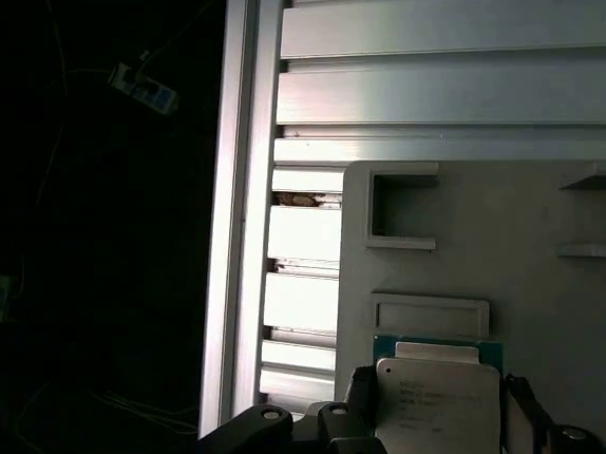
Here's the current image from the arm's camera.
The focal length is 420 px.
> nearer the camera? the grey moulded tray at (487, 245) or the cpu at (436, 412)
the cpu
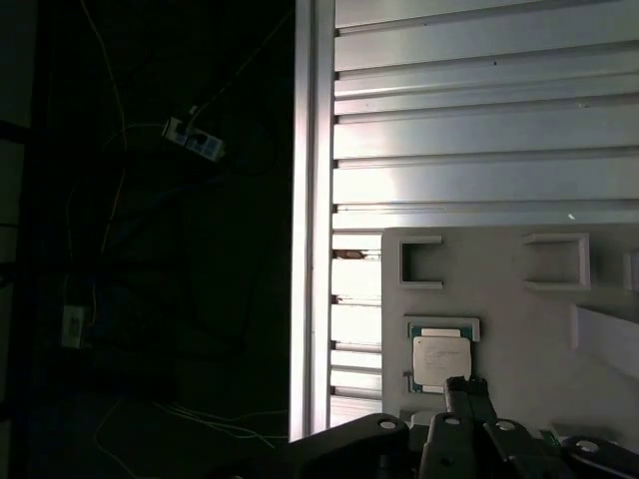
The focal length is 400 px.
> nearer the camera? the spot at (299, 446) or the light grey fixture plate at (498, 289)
the spot at (299, 446)
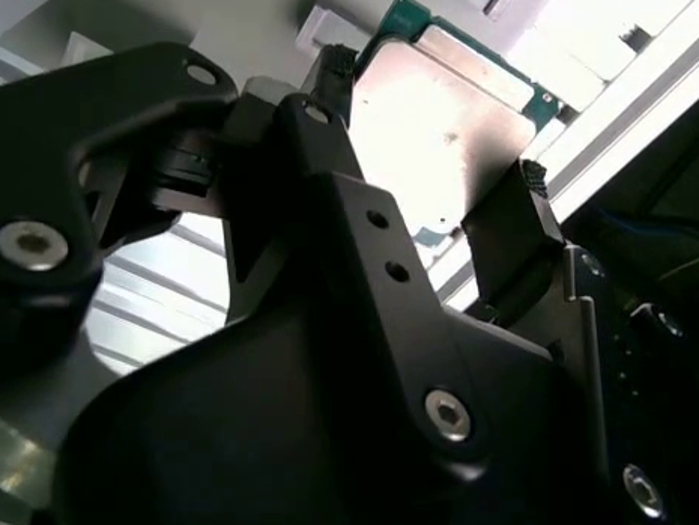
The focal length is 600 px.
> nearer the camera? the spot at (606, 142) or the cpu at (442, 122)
the cpu at (442, 122)
